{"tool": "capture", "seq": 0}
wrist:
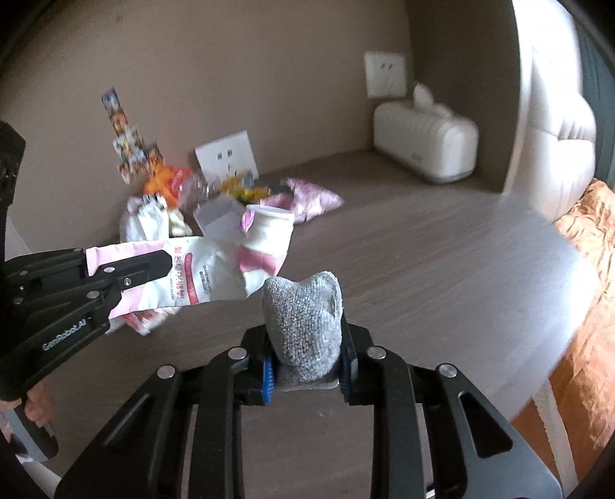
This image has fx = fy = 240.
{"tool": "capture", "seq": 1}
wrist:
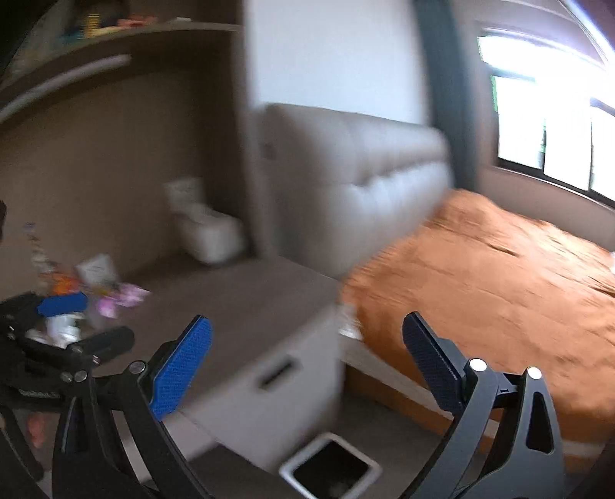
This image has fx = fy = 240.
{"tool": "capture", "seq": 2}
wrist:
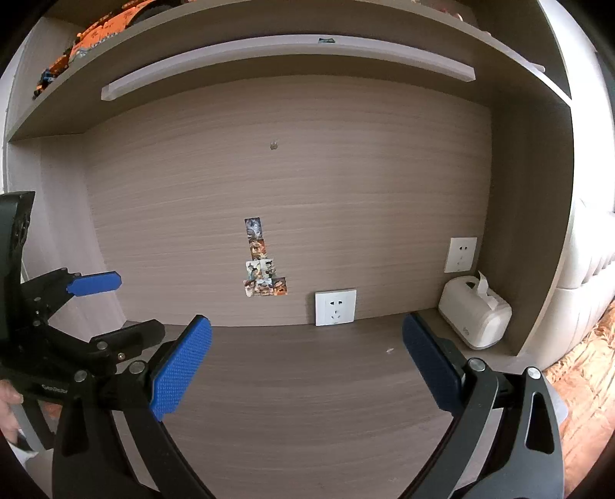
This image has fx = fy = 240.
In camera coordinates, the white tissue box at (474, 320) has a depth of 36 cm.
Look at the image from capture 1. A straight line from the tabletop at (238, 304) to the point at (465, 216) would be 137 cm long.
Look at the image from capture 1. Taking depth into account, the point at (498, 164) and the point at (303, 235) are 196 cm apart.
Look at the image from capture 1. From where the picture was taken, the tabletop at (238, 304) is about 37 cm away.
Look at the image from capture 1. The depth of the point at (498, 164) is 143 cm.
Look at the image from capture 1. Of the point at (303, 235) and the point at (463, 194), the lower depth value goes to the point at (303, 235).
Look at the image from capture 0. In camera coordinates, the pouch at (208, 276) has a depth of 16 cm.
